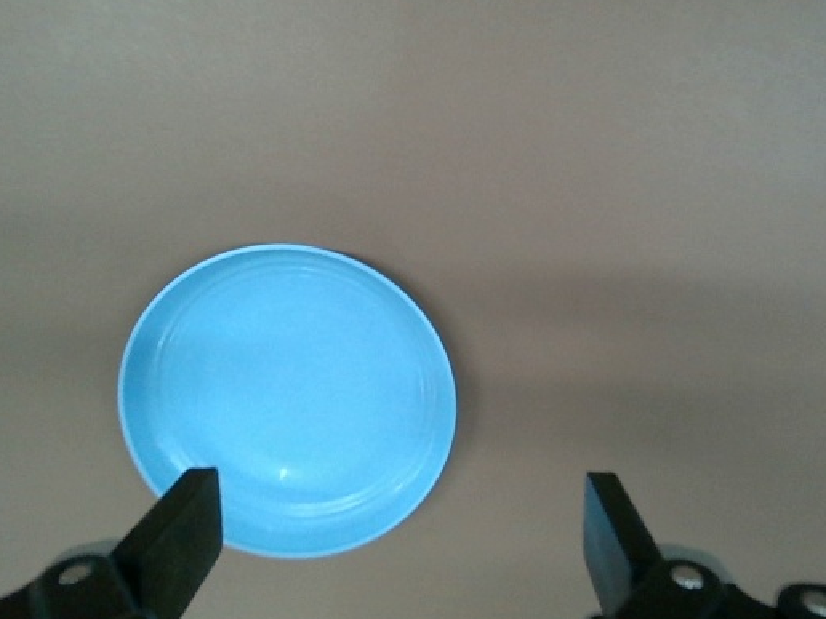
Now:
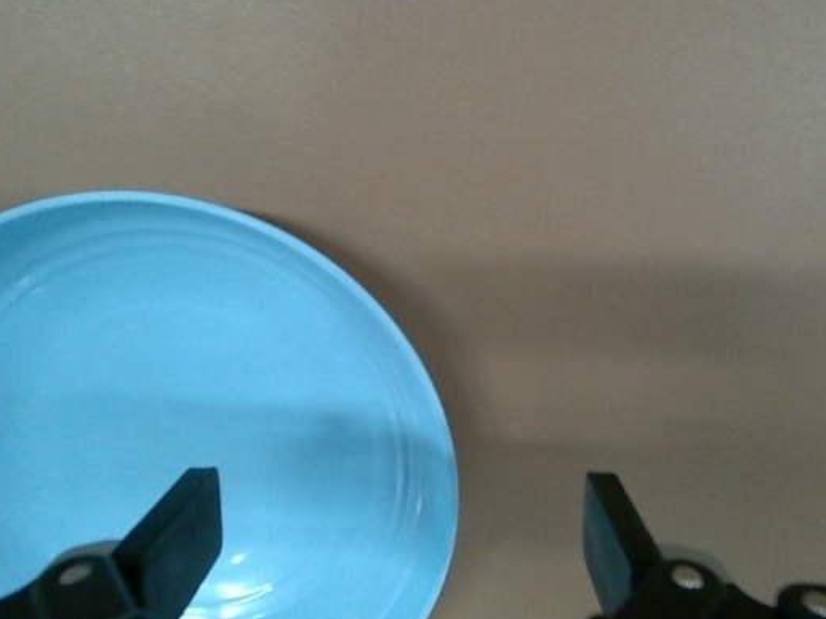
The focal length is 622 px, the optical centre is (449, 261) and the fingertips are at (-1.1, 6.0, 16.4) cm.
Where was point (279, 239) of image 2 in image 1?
[355, 265]
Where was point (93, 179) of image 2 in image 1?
[249, 237]
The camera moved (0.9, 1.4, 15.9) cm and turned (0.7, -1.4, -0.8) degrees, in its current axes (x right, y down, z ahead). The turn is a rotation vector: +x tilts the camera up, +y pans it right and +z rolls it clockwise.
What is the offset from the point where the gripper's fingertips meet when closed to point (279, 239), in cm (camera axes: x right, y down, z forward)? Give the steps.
In image 1: (355, 265)
Lens distortion: small
Without the rotation = (355, 265) rotated by (-0.7, 1.4, 0.8) degrees = (370, 271)
Shift in x = 370 - 279 = 91 px
Pixels from centre = 370 - 449 = -79 px
Depth = (focal length · move right - pixels from centre · move ahead) / shift = (622 · 0.9 - (-79) · 15.9) / 91 = (559.8 - (-1256.1)) / 91 = 1815.9 / 91 = 20.0 cm
Right of the camera = (x - centre x) · depth / focal length = (279 - 449) · 20.0 / 622 = -5.5 cm
Down from the camera = (y - centre y) · depth / focal length = (239 - 261) · 20.0 / 622 = -0.7 cm
From the fingertips = (right, down, depth) - fingertips = (-5.5, -0.7, 20.0) - (-1.1, 6.0, 16.4) = (-4.4, -6.7, 3.6) cm
Would closing now pinch that exact spot? no
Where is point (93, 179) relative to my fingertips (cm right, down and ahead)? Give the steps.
In image 1: (249, 237)
Lens distortion: small
Without the rotation = (249, 237) rotated by (-0.7, 1.4, 0.8) degrees = (266, 242)
Shift in x = 266 - 93 = 173 px
Pixels from centre = 266 - 449 = -183 px
Depth = (focal length · move right - pixels from centre · move ahead) / shift = (622 · 0.9 - (-183) · 15.9) / 173 = (559.8 - (-2909.7)) / 173 = 3469.5 / 173 = 20.1 cm
Right of the camera = (x - centre x) · depth / focal length = (93 - 449) · 20.1 / 622 = -11.5 cm
Down from the camera = (y - centre y) · depth / focal length = (179 - 261) · 20.1 / 622 = -2.6 cm
From the fingertips = (right, down, depth) - fingertips = (-11.5, -2.6, 20.1) - (-1.1, 6.0, 16.4) = (-10.4, -8.6, 3.7) cm
Would closing now pinch that exact spot? no
